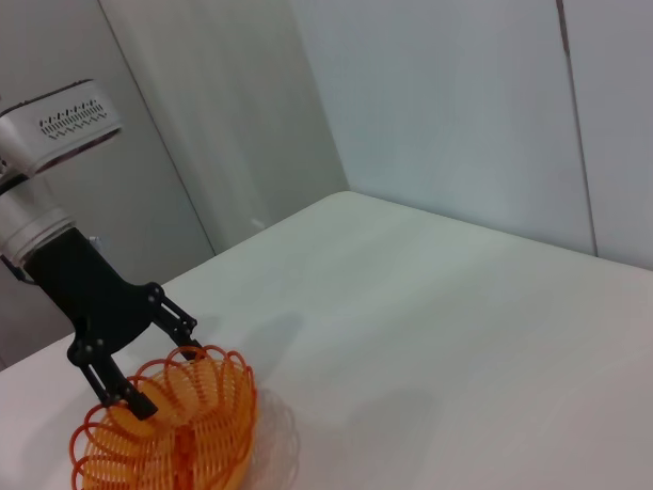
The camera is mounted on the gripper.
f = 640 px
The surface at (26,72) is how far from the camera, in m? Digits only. 1.527
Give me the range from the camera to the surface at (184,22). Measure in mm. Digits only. 1318
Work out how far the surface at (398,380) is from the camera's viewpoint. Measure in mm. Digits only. 513
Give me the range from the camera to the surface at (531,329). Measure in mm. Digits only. 521
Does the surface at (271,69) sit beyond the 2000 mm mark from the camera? No
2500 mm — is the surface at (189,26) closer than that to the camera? Yes
